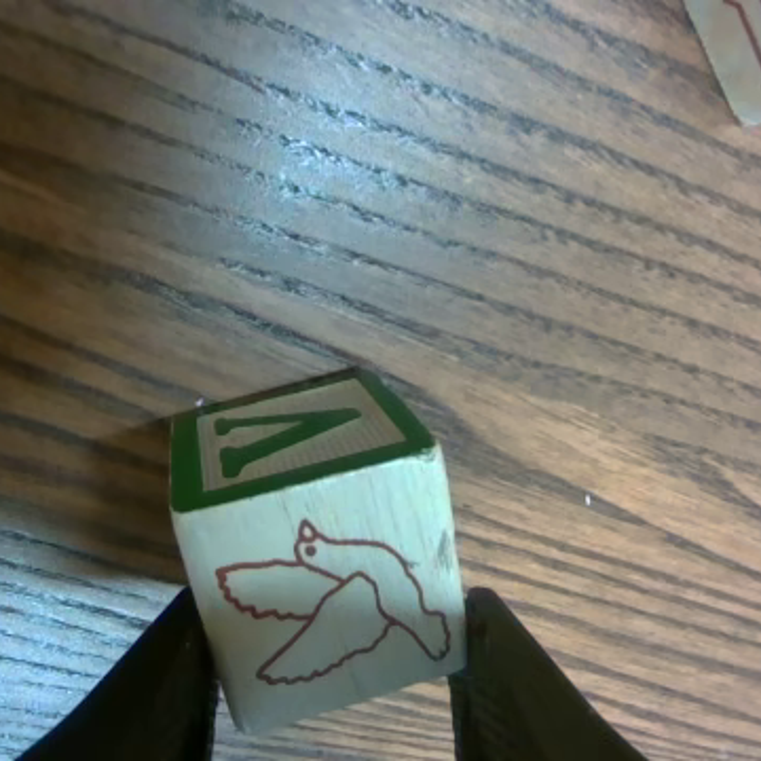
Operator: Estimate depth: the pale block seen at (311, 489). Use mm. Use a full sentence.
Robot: The pale block seen at (311, 489) lies at roughly 75 mm from the camera.
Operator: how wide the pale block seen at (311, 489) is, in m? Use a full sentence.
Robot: In reality, the pale block seen at (311, 489) is 0.03 m wide.
